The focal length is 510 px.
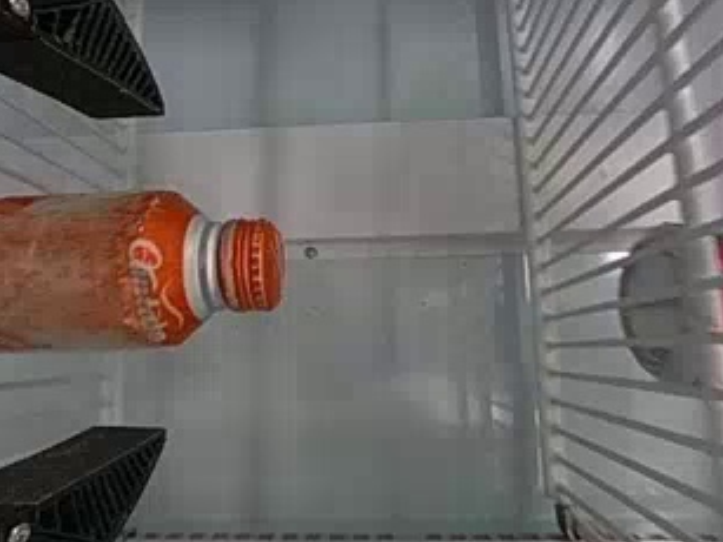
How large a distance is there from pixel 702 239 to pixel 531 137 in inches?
7.84

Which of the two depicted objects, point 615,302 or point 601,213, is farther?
point 601,213

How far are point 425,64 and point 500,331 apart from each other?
0.21 meters

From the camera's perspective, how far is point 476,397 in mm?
343

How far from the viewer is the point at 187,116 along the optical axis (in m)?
0.39

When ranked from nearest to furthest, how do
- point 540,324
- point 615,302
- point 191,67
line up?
1. point 615,302
2. point 540,324
3. point 191,67

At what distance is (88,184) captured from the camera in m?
0.34

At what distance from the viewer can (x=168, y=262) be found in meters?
0.19

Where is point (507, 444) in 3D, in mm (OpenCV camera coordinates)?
(95, 113, 336)

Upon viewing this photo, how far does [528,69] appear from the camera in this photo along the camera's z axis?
0.36 metres

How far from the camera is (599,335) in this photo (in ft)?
1.09

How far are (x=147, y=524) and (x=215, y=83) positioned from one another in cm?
31.7

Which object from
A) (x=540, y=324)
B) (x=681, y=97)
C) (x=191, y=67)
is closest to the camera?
(x=681, y=97)

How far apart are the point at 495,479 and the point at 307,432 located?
12.6cm

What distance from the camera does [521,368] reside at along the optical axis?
34.5 cm

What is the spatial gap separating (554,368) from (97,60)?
300 millimetres

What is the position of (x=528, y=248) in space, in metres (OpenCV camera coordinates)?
(0.112, -0.015, 0.345)

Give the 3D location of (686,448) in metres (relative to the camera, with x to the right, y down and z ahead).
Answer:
(0.211, 0.115, 0.334)

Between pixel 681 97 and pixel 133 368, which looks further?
pixel 133 368

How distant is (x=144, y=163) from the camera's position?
1.204ft

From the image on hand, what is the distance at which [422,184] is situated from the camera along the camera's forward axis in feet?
1.18

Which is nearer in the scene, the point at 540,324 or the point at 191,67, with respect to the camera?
the point at 540,324

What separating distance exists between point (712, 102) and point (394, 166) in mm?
236
